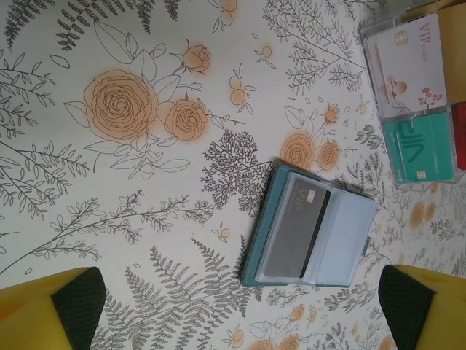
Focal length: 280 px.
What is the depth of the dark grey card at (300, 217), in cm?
24.5
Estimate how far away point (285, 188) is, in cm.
23.1
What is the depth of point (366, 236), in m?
0.30
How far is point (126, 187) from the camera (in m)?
0.17
